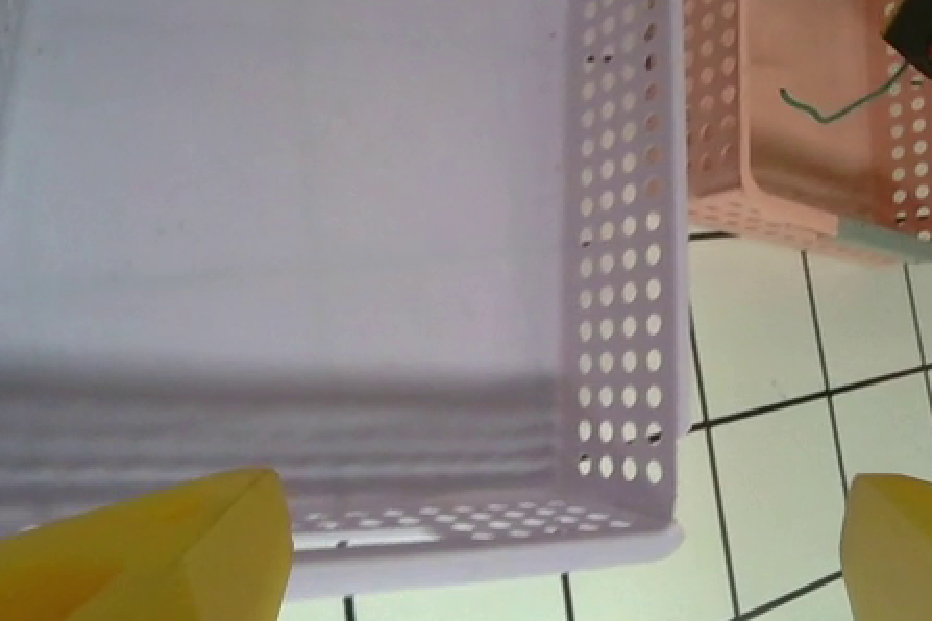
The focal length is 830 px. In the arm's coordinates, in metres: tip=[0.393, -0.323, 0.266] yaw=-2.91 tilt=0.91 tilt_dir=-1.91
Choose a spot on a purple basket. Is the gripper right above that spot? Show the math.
Purple basket: pixel (620, 123)
Spot straight below the gripper: (163, 456)
Gap right in the image ≈ 0.169 m
Gap up in the image ≈ 0.146 m
Image right, in the arm's axes = (cos(yaw), sin(yaw)) = (cos(-2.91), sin(-2.91)) = (-0.973, -0.230)
Image up, in the arm's axes = (-sin(yaw), cos(yaw)) = (0.230, -0.973)
Move = gap right × image right + gap up × image up = 0.169 × (-0.973, -0.230) + 0.146 × (0.230, -0.973) = (-0.131, -0.181) m
New position = tip + move = (0.393, -0.323) + (-0.131, -0.181) = (0.262, -0.504) m
Distance to move = √((-0.131)² + (-0.181)²) = 0.223 m
Lined up (within 0.02 m)? 0.223 ≥ 0.02, so no
